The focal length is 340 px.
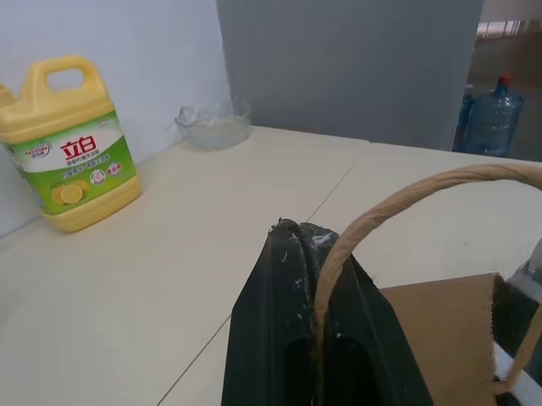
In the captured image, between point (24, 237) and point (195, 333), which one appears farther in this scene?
point (24, 237)

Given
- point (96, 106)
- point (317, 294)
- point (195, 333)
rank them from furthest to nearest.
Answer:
point (96, 106)
point (195, 333)
point (317, 294)

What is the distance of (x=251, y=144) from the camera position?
680mm

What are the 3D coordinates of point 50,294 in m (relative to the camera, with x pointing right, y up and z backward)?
(-0.256, -0.106, -0.383)

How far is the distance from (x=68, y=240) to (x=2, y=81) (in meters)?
0.23

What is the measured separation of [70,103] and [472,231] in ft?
1.70

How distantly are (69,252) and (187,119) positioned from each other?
362mm

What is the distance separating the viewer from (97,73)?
1.496ft

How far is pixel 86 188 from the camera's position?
0.46 metres

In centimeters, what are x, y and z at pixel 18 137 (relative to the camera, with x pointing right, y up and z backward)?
(-30.2, 8.0, -39.3)

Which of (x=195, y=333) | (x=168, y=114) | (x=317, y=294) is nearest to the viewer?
(x=317, y=294)

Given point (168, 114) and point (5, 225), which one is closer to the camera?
point (5, 225)

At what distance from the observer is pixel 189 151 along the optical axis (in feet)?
2.24

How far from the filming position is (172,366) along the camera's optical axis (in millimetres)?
289

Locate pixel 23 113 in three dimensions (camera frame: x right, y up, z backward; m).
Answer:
(-0.295, 0.108, -0.392)

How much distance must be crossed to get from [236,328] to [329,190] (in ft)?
1.46

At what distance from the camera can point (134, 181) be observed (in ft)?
1.73

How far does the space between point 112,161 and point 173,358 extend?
0.31 metres

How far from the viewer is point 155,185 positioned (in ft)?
1.90

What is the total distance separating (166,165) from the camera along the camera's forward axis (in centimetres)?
64.0

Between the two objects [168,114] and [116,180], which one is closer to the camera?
[116,180]

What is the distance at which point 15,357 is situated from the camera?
31.6cm
